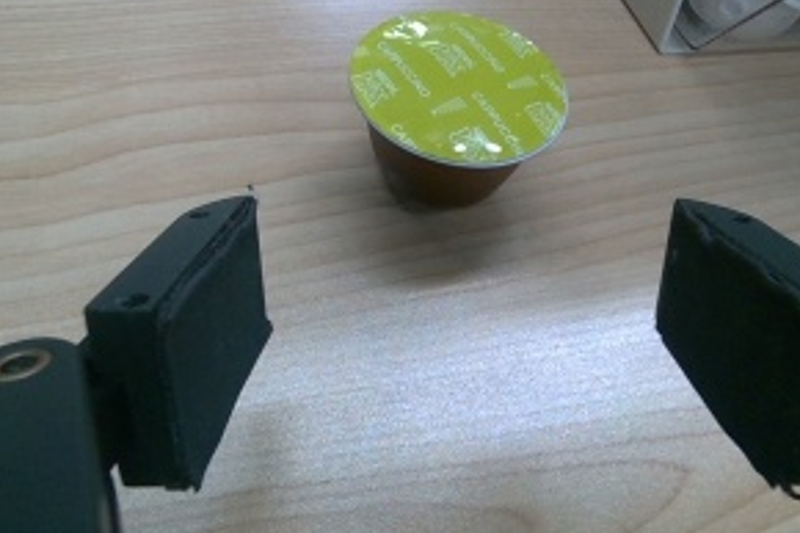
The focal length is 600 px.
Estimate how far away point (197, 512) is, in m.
0.118
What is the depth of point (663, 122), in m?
0.202
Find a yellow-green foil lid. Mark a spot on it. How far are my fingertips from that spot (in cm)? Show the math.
Where the fingertips would meet: pixel (451, 220), depth ≈ 10.8 cm
Yellow-green foil lid: pixel (459, 86), depth ≈ 14.3 cm
Forward = object depth − fingertip depth = 14.3 − 10.8 = 3.5 cm
Right of the fingertips ≈ 0.3 cm
Down from the fingertips ≈ -3.3 cm
Straight-line distance = √(forward² + right² + down²) = √(3.5² + 0.3² + (-3.3)²) = 4.8 cm
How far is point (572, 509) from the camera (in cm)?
12.8
